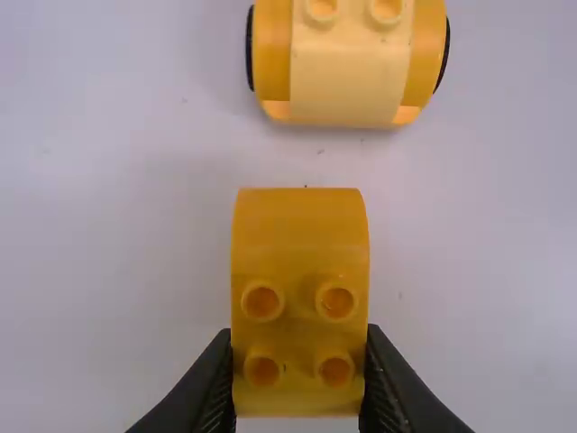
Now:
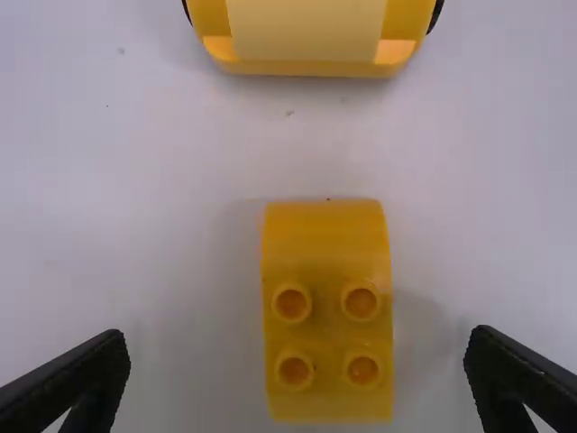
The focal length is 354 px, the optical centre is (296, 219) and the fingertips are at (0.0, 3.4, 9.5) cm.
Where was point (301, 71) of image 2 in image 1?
[335, 125]
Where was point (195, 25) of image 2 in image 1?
[256, 91]
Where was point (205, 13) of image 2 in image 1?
[268, 84]
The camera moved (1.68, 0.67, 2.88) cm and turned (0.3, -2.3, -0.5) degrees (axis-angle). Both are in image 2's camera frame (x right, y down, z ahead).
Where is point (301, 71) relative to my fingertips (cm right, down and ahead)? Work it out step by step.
Same point in image 1: (335, 125)
Lens distortion: small
With the camera's turn undone = (335, 125) rotated by (-0.3, 2.3, 0.5) degrees = (350, 127)
Disparity in y = 127 − 71 = 56 px
Pixels from centre = 127 − 219 = -92 px
Depth = (focal length × move down − pixels from centre × move ahead) / disparity = (354 × 0.67 − (-92) × 2.88) / 56 = (237.18 − (-264.96)) / 56 = 502.14 / 56 = 9.0 cm
Right of the camera = (x − centre x) × depth / focal length = (301 − 296) × 9.0 / 354 = 0.1 cm
Down from the camera = (y − centre y) × depth / focal length = (71 − 219) × 9.0 / 354 = -3.8 cm
From the fingertips = (right, down, depth) − fingertips = (0.1, -3.8, 9.0) − (0.0, 3.4, 9.5) = (0.1, -7.2, -0.5) cm
Between the fingers? no
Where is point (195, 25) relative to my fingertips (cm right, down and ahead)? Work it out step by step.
Same point in image 1: (256, 91)
Lens distortion: small
With the camera's turn undone = (256, 91) rotated by (-0.3, 2.3, 0.5) degrees = (271, 93)
Disparity in x = 271 − 195 = 76 px
Pixels from centre = 271 − 296 = -25 px
Depth = (focal length × move right − pixels from centre × move ahead) / disparity = (354 × 1.68 − (-25) × 2.88) / 76 = (594.72 − (-72)) / 76 = 666.72 / 76 = 8.8 cm
Right of the camera = (x − centre x) × depth / focal length = (195 − 296) × 8.8 / 354 = -2.5 cm
Down from the camera = (y − centre y) × depth / focal length = (25 − 219) × 8.8 / 354 = -4.8 cm
From the fingertips = (right, down, depth) − fingertips = (-2.5, -4.8, 8.8) − (0.0, 3.4, 9.5) = (-2.5, -8.2, -0.7) cm
Between the fingers? no
